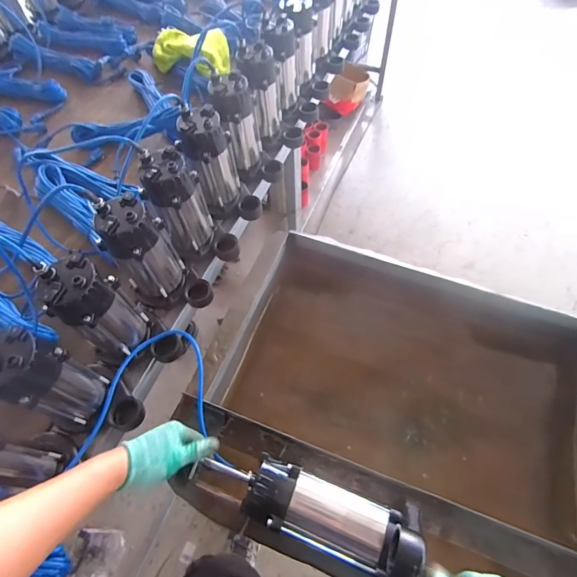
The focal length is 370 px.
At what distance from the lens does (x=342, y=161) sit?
2043 mm

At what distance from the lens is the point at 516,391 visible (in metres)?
0.828

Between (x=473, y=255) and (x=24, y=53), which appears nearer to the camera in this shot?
(x=24, y=53)

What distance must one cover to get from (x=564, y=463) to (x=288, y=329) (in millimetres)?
621

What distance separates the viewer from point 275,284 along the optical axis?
904 millimetres

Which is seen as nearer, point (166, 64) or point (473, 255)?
point (166, 64)

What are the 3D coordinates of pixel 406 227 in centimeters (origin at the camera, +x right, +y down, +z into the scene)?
(58.8, -30.5, 186.0)

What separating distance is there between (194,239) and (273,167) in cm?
28.5

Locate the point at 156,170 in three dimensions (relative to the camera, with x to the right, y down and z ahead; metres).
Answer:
(-0.239, -0.213, 0.672)

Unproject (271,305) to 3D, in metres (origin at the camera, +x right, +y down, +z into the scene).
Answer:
(-0.041, 0.040, 0.898)

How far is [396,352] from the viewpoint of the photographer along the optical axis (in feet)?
2.818

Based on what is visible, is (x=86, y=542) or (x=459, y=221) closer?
(x=86, y=542)

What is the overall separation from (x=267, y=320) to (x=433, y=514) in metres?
0.499

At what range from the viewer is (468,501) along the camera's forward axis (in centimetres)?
67.8

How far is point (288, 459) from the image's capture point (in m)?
0.625

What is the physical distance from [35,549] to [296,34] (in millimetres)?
1096

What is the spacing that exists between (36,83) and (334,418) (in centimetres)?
126.2

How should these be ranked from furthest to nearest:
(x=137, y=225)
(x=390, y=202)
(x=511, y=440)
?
(x=390, y=202) > (x=511, y=440) > (x=137, y=225)

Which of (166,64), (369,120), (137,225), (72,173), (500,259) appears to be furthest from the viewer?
(369,120)

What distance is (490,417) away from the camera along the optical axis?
83.8cm

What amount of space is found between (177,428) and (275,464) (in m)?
0.154

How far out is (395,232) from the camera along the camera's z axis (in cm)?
184.6

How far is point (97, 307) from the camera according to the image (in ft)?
1.864
